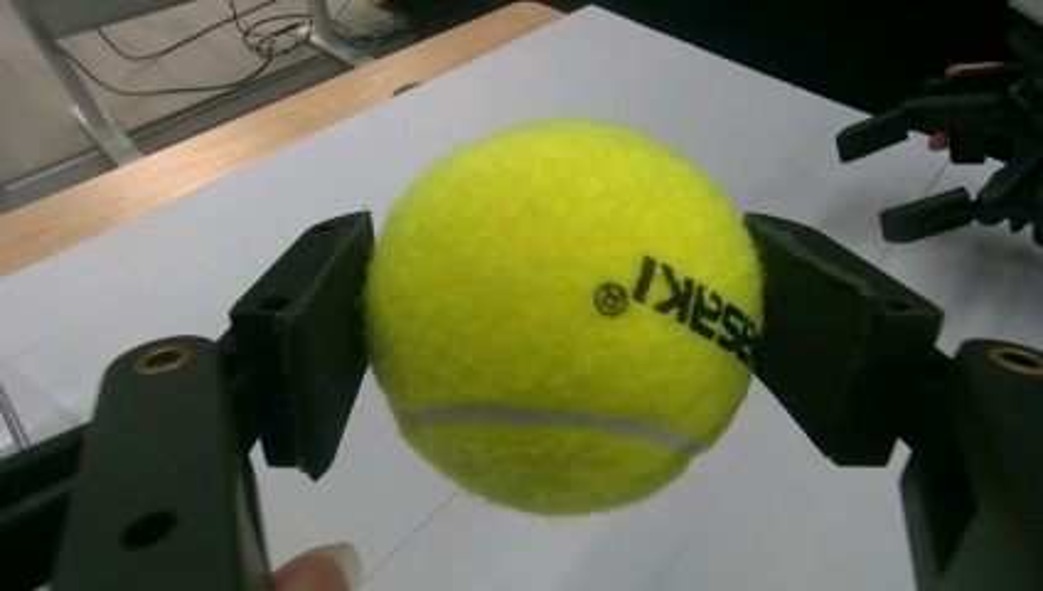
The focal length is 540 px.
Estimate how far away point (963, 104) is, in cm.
32.3
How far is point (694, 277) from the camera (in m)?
0.083
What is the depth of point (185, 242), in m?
0.352
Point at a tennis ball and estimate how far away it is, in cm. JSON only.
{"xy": [562, 284], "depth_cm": 7.8}
